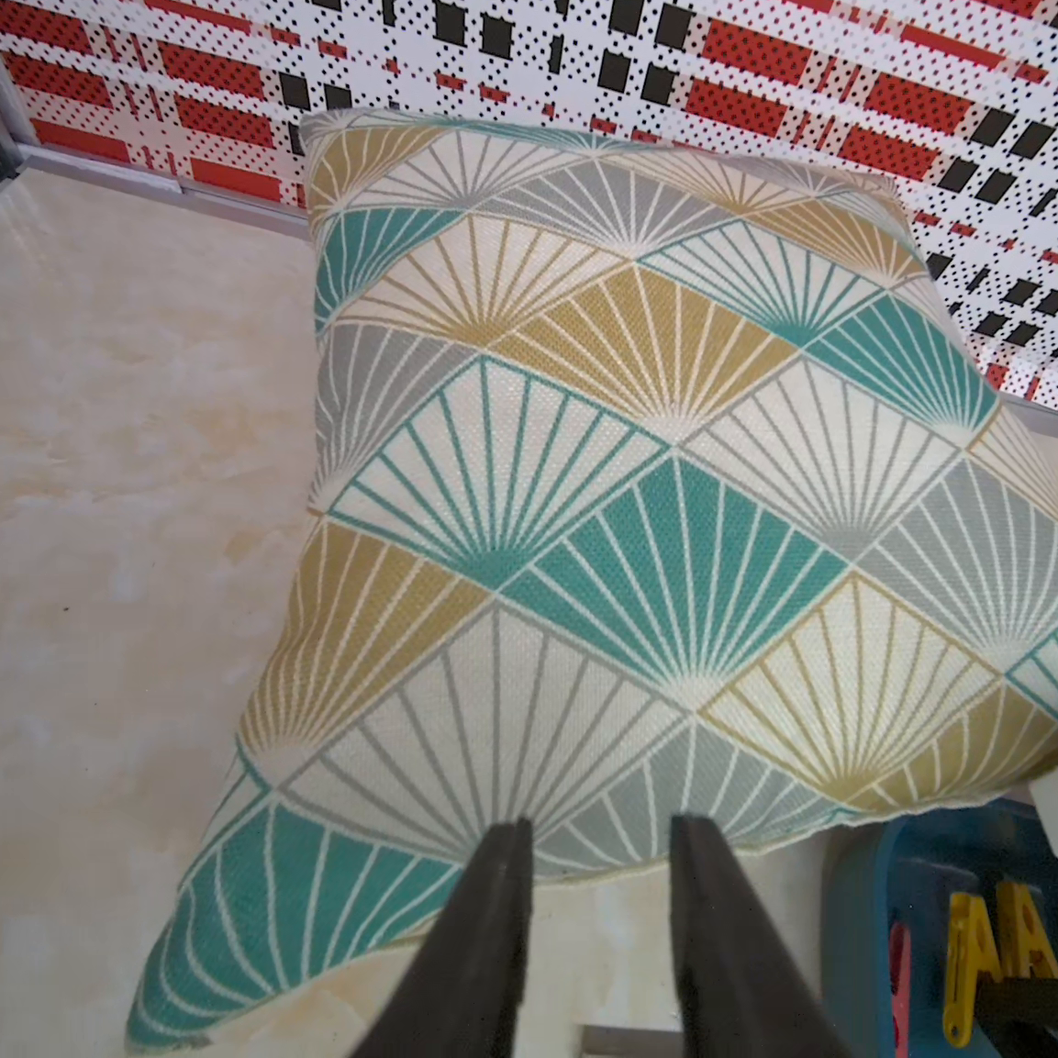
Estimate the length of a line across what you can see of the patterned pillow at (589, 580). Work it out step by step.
Actual size ≈ 31.9 cm
Edge pixels: (463, 122), (664, 850)
Apparent size = sqrt((664 - 463)^2 + (850 - 122)^2) = 755 px
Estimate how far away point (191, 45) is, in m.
0.424
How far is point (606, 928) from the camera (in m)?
0.277
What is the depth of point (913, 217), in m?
0.479
